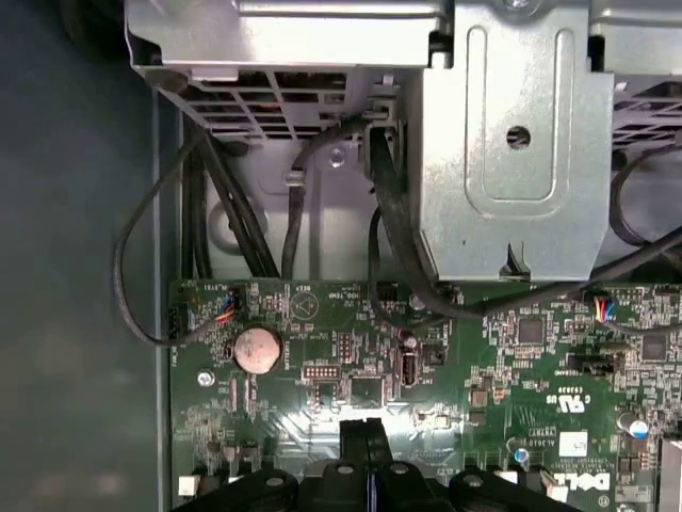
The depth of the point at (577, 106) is 10.4 cm.
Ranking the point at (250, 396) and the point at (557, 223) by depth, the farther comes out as the point at (250, 396).
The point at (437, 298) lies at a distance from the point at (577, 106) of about 6.4 cm.
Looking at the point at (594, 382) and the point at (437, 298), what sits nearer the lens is the point at (437, 298).
